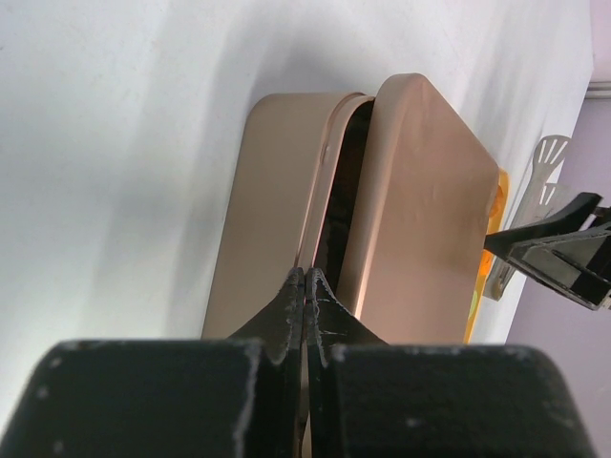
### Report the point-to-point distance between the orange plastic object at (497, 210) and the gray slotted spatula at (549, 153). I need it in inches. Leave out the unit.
8.7

